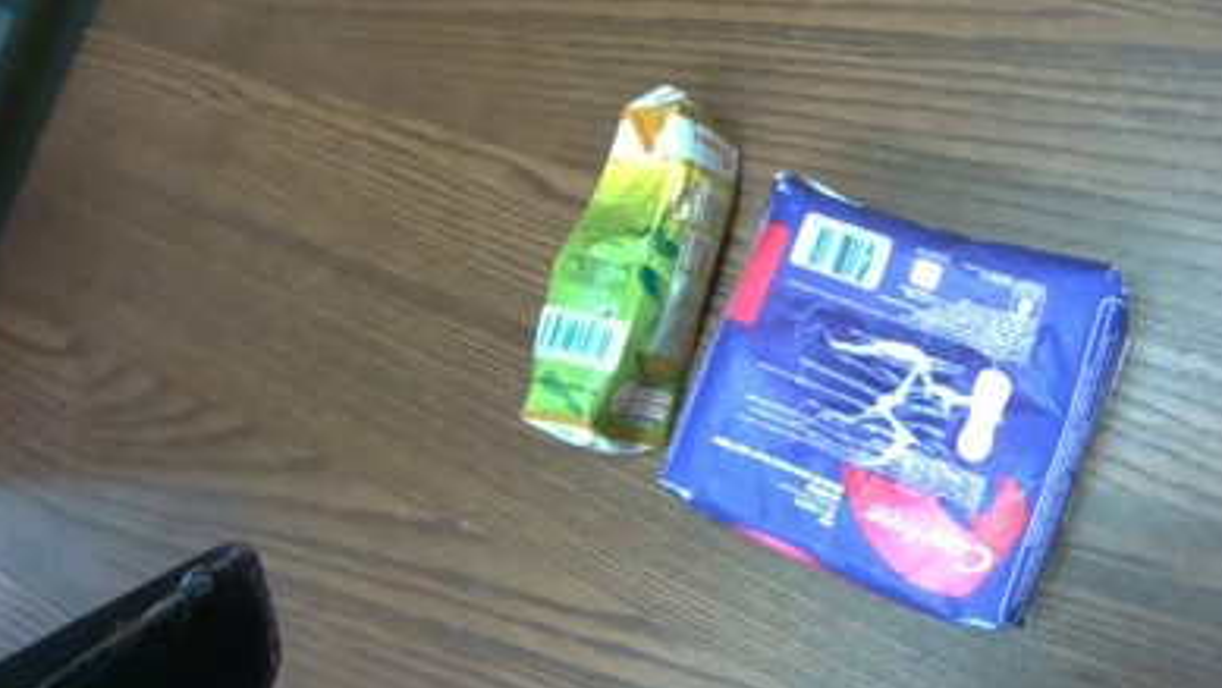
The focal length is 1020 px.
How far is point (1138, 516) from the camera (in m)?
0.35
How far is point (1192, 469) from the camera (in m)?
0.35
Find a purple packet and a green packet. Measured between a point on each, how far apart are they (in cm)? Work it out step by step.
Purple packet: pixel (918, 344), depth ≈ 33.2 cm
Green packet: pixel (632, 268), depth ≈ 38.2 cm
Offset across the image ≈ 10.2 cm
Depth offset = 38.2 − 33.2 = 5.0 cm
Distance = √(offset across the image² + depth offset²) = √(10.2² + 5.0²) = 11.4 cm
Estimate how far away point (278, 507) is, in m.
0.47
